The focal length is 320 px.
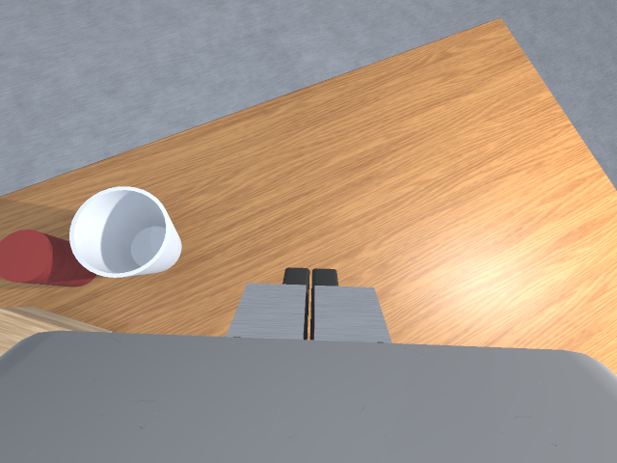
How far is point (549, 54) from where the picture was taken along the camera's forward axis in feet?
4.36

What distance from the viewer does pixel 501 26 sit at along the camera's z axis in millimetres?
439

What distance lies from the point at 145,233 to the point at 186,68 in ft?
3.24

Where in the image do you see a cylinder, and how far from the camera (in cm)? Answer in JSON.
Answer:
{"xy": [40, 260], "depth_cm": 23.1}

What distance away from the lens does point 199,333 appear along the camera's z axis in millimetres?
300

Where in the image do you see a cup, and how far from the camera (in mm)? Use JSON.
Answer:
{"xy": [123, 233], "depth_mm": 289}

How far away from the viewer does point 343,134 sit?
0.37 metres

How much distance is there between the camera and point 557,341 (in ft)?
1.15

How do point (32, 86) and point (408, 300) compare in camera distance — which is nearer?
point (408, 300)

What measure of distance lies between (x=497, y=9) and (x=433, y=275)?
5.112 feet

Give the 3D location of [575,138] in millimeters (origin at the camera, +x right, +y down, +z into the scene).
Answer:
(350, -122, 414)

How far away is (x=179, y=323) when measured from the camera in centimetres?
29.9

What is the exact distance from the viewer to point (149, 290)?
302 millimetres

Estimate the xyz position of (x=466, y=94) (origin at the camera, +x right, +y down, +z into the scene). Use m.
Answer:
(0.202, -0.176, 0.405)

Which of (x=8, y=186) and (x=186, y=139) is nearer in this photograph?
(x=186, y=139)

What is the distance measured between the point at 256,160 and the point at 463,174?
244 millimetres

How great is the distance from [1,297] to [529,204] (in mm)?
560

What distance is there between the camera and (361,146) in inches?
14.47
